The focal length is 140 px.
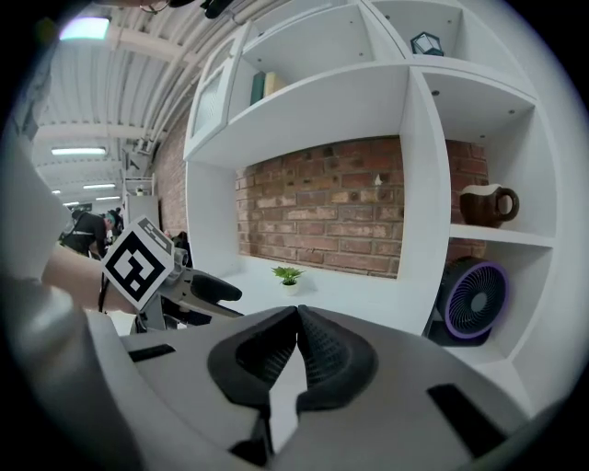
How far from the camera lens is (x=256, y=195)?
2.280ft

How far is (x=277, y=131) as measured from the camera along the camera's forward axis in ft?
1.122

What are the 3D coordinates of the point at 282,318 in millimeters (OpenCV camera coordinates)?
(-10, 57, 88)

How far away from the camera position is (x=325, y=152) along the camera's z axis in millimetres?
493

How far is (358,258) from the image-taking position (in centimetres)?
49.5

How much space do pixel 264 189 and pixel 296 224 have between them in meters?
0.254

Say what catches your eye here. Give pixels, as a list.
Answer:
- purple fan (478, 299)
- brown mug (485, 204)

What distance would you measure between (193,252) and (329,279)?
0.554m

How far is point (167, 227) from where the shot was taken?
1689mm

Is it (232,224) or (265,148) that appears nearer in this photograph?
(265,148)

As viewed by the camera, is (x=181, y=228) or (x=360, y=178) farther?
(x=181, y=228)

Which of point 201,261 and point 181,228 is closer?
point 201,261

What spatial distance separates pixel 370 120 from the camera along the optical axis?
10.66 inches

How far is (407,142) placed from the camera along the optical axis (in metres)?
0.231

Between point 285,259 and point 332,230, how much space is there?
0.885 feet

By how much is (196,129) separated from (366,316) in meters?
0.852

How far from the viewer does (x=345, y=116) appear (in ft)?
0.880

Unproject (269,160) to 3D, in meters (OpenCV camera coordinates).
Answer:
(-0.136, -0.377, 0.625)
